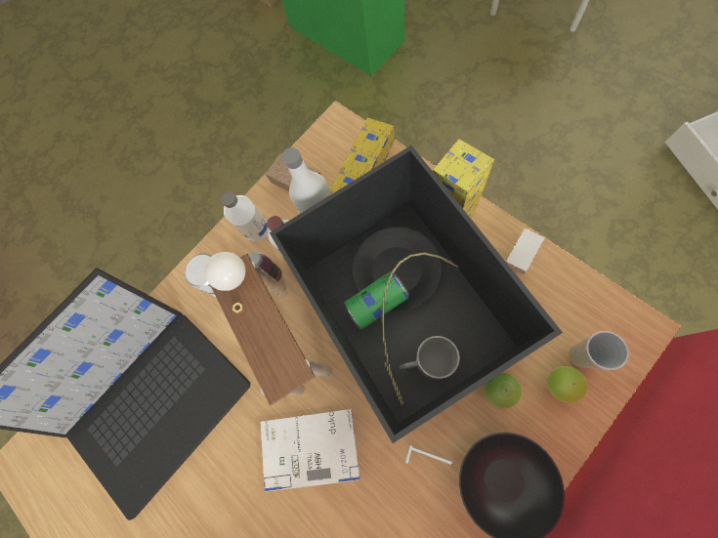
far object the surface at 225,264 vs the surface at 425,228:
the surface at 425,228
far object the bottle seen at 244,216 vs the ball seen at 225,270:
the bottle
depth of the plate seen at 388,254:
34.6 in
depth of the laptop seen at 113,387:
34.0 in
